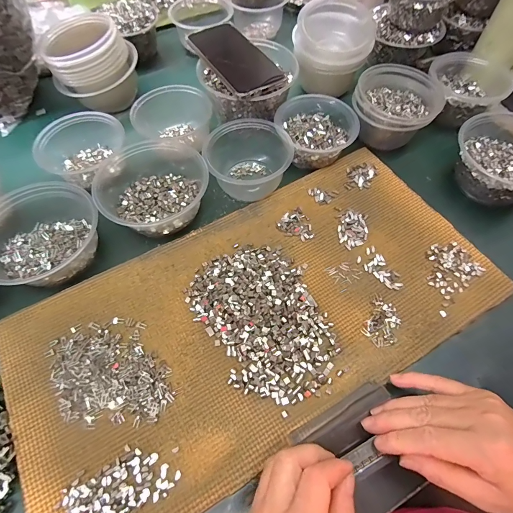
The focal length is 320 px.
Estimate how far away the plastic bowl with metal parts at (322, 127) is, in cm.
46.4
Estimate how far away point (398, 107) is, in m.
0.434
